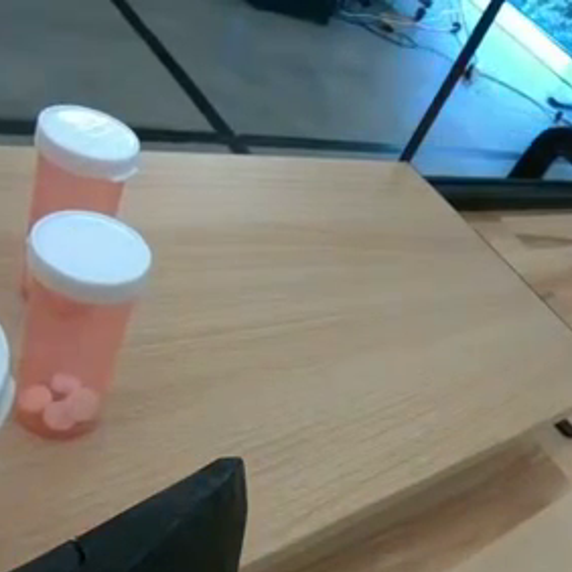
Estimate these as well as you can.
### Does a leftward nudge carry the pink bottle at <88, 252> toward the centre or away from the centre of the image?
Away from the centre.

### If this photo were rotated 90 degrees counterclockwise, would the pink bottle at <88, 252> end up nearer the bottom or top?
Bottom.

